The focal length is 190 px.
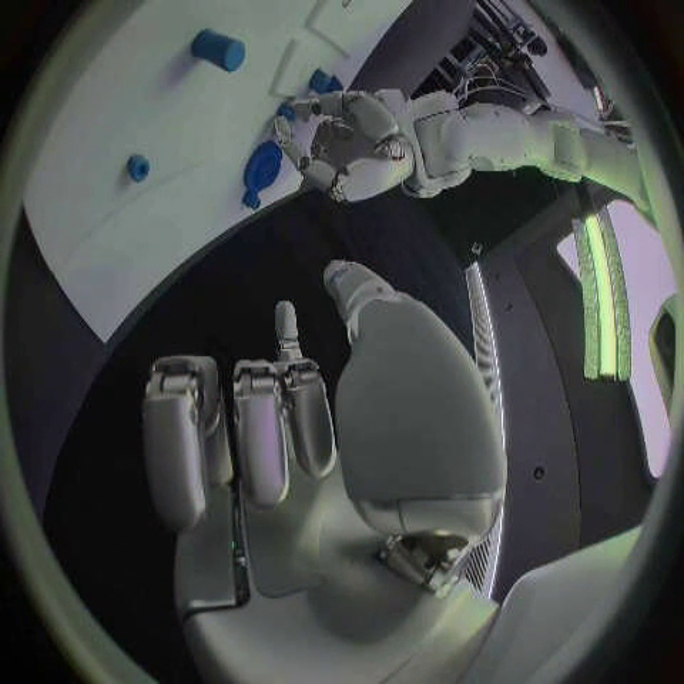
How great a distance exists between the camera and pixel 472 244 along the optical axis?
2493mm

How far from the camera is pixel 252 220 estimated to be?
291 mm

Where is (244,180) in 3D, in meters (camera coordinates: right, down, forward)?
(-0.119, -0.163, 0.195)

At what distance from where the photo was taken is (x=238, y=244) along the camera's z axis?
0.880ft

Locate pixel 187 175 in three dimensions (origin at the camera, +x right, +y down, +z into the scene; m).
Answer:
(-0.136, -0.119, 0.116)

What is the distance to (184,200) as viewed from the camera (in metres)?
0.132

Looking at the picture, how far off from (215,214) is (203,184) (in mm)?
54

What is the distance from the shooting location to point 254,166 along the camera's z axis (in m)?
0.183

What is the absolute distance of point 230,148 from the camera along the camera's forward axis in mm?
141

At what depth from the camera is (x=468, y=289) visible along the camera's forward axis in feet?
8.472

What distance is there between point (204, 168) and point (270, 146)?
9.1 cm

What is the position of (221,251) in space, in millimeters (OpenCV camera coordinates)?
(-176, -108, 248)

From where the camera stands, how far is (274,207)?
331 millimetres

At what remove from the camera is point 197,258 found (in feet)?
0.702
